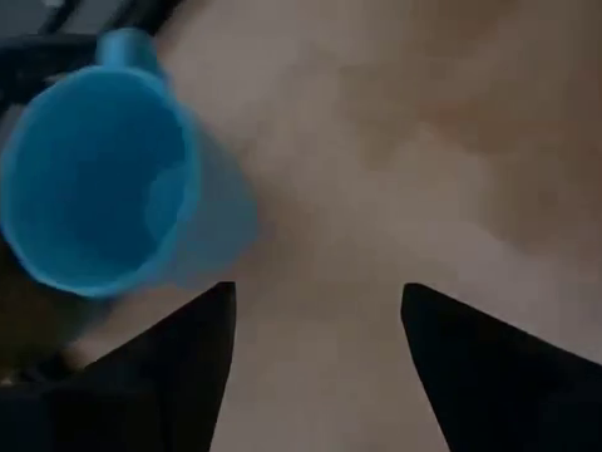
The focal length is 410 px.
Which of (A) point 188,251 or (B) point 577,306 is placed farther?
(B) point 577,306

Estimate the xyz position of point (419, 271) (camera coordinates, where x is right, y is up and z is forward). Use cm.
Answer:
(6.2, -2.4, 21.7)

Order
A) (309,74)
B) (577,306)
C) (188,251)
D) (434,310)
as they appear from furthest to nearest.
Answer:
1. (309,74)
2. (577,306)
3. (188,251)
4. (434,310)

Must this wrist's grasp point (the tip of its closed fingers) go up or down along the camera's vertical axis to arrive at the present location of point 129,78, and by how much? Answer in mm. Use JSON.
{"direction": "up", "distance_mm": 78}

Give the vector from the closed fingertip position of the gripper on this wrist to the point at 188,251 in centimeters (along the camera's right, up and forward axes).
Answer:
(-4.9, 1.0, 4.9)

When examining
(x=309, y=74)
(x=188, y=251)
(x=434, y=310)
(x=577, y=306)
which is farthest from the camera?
(x=309, y=74)

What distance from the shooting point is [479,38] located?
0.224m

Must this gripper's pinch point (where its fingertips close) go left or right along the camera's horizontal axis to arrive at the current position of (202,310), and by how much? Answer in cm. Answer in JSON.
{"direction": "left", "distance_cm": 2.5}

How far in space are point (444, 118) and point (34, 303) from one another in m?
0.221

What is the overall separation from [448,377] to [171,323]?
5.7cm

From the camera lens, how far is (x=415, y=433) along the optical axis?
20.8 centimetres

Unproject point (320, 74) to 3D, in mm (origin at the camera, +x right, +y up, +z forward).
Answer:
(11, 89, 240)

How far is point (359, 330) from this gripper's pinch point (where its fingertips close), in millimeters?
118

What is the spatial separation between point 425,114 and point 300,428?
0.604 ft

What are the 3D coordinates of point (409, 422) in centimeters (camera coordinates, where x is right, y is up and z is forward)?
(5.5, -10.1, 20.9)

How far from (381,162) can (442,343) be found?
0.505 feet

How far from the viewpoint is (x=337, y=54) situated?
24.0cm

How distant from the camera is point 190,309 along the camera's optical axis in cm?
8.5

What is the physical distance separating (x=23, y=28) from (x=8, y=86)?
0.059 metres

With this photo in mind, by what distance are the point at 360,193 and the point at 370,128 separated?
3.8 centimetres

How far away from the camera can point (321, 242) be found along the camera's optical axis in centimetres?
22.9

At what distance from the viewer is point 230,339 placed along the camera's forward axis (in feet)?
0.319

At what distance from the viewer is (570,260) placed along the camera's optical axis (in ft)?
0.668

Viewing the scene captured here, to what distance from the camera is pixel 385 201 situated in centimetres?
22.5

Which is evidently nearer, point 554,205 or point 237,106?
point 554,205

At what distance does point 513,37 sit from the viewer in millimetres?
221

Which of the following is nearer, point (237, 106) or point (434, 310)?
point (434, 310)
